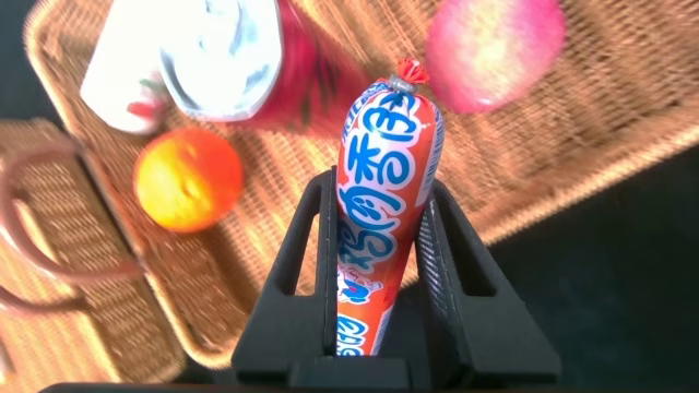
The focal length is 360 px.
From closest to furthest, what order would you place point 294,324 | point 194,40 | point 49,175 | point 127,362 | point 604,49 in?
point 294,324
point 194,40
point 604,49
point 127,362
point 49,175

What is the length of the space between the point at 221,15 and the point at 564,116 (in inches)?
8.12

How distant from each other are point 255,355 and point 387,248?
0.054 meters

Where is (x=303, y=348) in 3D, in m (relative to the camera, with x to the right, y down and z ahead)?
(-0.008, 0.027, 0.065)

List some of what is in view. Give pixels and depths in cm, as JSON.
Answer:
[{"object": "sausage", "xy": [388, 164], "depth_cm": 9.0}]

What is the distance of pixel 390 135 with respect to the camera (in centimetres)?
8.8

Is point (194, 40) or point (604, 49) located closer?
point (194, 40)

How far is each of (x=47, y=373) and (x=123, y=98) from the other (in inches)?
14.57

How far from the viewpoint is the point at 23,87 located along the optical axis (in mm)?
381

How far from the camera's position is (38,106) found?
0.375 metres

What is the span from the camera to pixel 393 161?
0.090 meters

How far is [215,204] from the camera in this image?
25.5 centimetres

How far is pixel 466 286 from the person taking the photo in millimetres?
89

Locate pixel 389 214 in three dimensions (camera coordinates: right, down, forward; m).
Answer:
(0.012, 0.004, 0.099)

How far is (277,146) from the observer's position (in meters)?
0.290

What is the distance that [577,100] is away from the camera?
0.715 feet

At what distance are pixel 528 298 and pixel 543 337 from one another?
0.656 ft

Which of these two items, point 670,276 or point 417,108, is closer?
point 417,108
